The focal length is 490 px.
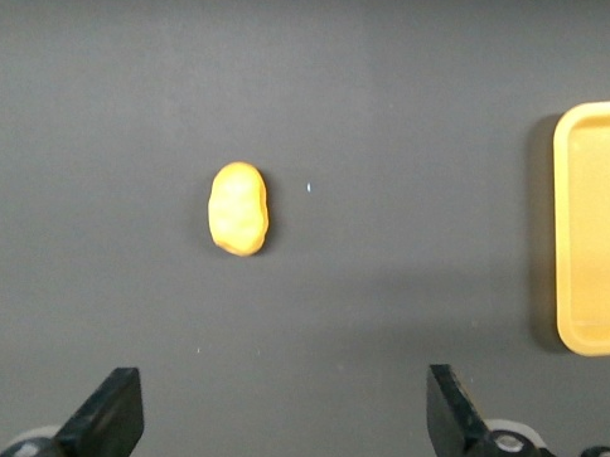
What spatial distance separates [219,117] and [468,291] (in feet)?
1.08

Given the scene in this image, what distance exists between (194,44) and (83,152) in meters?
0.17

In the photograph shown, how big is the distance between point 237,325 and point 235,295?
0.112 ft

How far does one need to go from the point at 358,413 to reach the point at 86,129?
1.419ft

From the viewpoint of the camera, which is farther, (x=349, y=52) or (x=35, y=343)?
(x=35, y=343)

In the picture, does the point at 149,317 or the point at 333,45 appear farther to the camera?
the point at 149,317

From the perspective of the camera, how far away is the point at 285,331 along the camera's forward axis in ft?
1.79

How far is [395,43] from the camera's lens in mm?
502

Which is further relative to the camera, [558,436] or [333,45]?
[558,436]

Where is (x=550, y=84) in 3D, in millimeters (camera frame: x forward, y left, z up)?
(502, -259, 152)

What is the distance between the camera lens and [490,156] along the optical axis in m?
0.51

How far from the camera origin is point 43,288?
1.792 ft

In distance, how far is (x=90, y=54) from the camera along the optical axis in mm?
513

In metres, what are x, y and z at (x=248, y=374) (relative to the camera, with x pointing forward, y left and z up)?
(0.552, 0.062, -0.163)

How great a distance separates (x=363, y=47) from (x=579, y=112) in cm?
22.8

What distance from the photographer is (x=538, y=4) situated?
49.3 centimetres

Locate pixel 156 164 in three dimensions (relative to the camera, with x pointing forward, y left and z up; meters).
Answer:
(0.526, 0.159, 0.069)

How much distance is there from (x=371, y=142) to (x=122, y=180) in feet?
0.89

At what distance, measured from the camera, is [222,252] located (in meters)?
0.54

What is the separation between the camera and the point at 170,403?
0.56 meters

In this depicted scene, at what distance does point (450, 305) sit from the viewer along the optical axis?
53.5 centimetres
